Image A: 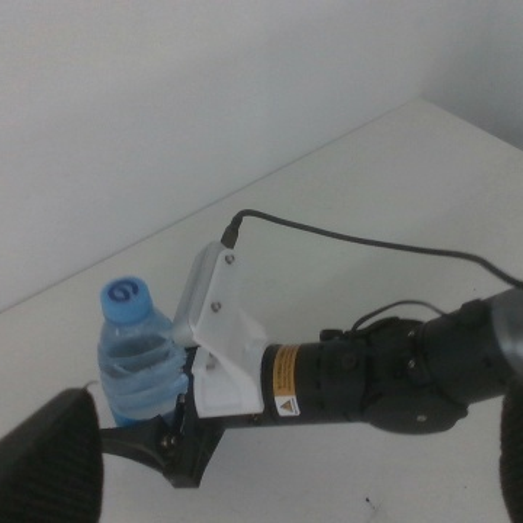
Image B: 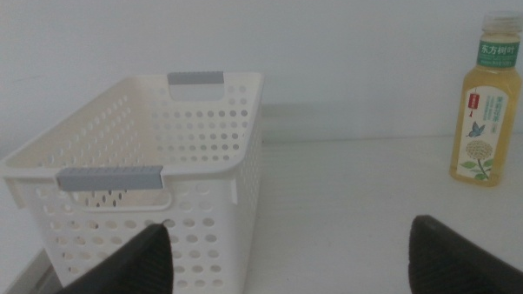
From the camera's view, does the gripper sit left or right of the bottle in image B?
left
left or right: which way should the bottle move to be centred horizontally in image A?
right
